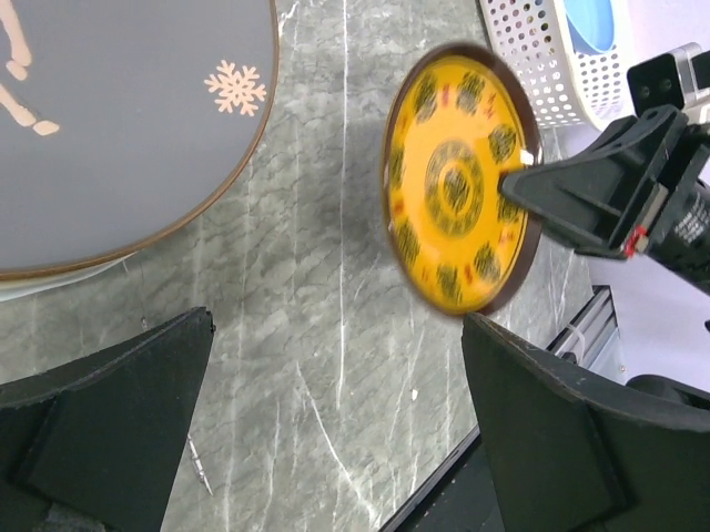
depth of the spot at (x=58, y=231)
=> Roughly 12.7 cm from the viewpoint.
Is the spot at (x=648, y=132) located more distant from the camera compared to the spot at (x=31, y=24)? Answer yes or no.
=> Yes.
Depth of the spot at (x=681, y=57) from the viewer?
=> About 29.1 cm from the camera.
What is the Euclidean distance between the spot at (x=31, y=24) and the spot at (x=683, y=21)?
=> I'd say 67.5 cm.
